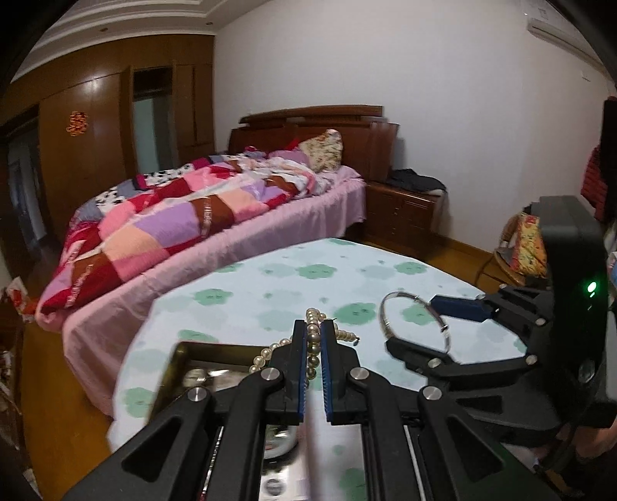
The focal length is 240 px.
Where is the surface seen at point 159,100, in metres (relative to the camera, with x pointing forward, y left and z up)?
(2.364, 2.297, 2.498)

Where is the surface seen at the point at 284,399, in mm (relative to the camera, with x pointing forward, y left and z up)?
(71, 9, -45)

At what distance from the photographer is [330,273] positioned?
425 millimetres

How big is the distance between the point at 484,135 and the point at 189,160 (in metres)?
3.415

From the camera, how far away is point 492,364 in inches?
3.65

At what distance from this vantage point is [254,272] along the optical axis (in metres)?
0.429

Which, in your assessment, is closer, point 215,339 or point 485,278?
point 215,339

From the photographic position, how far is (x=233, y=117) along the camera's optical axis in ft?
8.607

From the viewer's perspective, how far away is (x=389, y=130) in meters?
1.485

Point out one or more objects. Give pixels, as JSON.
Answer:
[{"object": "cream pearl bead strand", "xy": [314, 335]}]

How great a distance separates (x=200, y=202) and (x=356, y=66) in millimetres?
1768

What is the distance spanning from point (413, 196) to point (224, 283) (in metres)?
1.399

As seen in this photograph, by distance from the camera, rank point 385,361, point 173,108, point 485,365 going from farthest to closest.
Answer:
point 173,108 → point 385,361 → point 485,365

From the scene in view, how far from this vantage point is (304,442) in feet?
0.578

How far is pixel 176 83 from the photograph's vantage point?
2.034 m

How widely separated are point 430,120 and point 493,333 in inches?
68.71

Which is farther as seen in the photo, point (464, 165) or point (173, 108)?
point (173, 108)

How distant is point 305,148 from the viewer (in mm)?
1736
